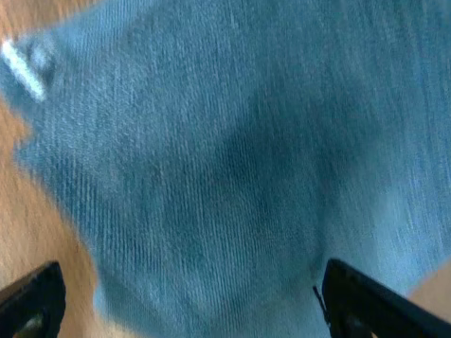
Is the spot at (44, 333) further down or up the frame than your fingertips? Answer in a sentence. The spot at (44, 333) is further down in the frame.
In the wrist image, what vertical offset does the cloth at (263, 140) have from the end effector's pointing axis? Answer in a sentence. Moving 0.019 m up aligns it.
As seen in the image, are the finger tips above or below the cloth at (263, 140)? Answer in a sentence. The finger tips appear below the cloth at (263, 140) in the image.
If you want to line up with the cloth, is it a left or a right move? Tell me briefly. Right for the cloth.
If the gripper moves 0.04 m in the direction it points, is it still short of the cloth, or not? yes
